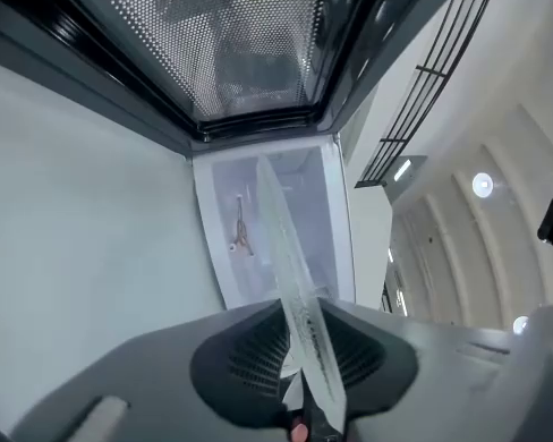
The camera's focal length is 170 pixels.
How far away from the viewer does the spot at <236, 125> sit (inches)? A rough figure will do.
roughly 8 in

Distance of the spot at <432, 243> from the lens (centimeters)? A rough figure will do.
roughly 382 cm

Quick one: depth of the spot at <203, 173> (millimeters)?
roughly 268 mm

